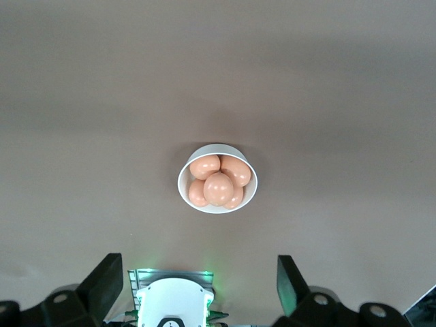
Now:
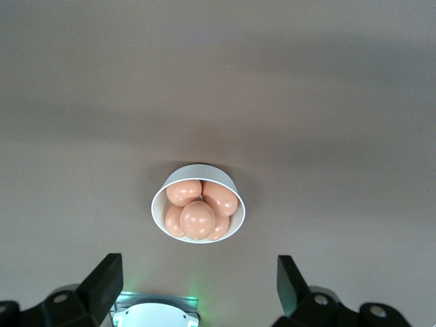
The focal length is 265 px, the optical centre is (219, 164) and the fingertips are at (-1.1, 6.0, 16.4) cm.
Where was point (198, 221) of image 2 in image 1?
[219, 189]
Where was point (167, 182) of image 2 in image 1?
[190, 159]
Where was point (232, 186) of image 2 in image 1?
[246, 161]
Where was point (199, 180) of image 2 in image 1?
[218, 155]
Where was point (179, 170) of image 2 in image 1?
[200, 149]
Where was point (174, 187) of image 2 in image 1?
[197, 163]
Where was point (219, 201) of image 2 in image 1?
[235, 174]
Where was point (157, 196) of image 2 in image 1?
[182, 172]
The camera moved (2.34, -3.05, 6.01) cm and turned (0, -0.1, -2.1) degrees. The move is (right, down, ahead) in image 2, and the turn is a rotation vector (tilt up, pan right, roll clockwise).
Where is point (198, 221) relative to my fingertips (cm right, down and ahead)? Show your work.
In image 1: (219, 189)
Lens distortion: small
Without the rotation = (219, 189) rotated by (0, 0.1, 2.1) degrees = (219, 189)
Shift in y = 189 − 221 = -32 px
Pixels from centre = 189 − 164 = 25 px
Depth = (focal length × move down − pixels from centre × move ahead) ÷ shift = (265 × (-3.05) − 25 × 6.01) ÷ (-32) = (-808.25 − 150.25) ÷ (-32) = -958.5 ÷ (-32) = 30.0 cm
Right of the camera = (x − centre x) × depth ÷ focal length = (198 − 219) × 30.0 ÷ 265 = -2.4 cm
Down from the camera = (y − centre y) × depth ÷ focal length = (221 − 164) × 30.0 ÷ 265 = 6.5 cm
From the fingertips = (right, down, depth) − fingertips = (-2.4, 6.5, 30.0) − (-1.1, 6.0, 16.4) = (-1.3, 0.5, 13.6) cm
Between the fingers? no
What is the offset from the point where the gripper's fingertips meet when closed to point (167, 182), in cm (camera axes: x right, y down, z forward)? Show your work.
In image 1: (190, 159)
Lens distortion: small
Without the rotation = (190, 159) rotated by (0, 0.1, 2.1) degrees = (191, 158)
Shift in x = 191 − 167 = 24 px
Pixels from centre = 191 − 219 = -28 px
Depth = (focal length × move right − pixels from centre × move ahead) ÷ shift = (265 × 2.34 − (-28) × 6.01) ÷ 24 = (620.1 − (-168.28)) ÷ 24 = 788.38 ÷ 24 = 32.8 cm
Right of the camera = (x − centre x) × depth ÷ focal length = (167 − 219) × 32.8 ÷ 265 = -6.4 cm
Down from the camera = (y − centre y) × depth ÷ focal length = (182 − 164) × 32.8 ÷ 265 = 2.2 cm
From the fingertips = (right, down, depth) − fingertips = (-6.4, 2.2, 32.8) − (-1.1, 6.0, 16.4) = (-5.3, -3.8, 16.4) cm
Between the fingers? no
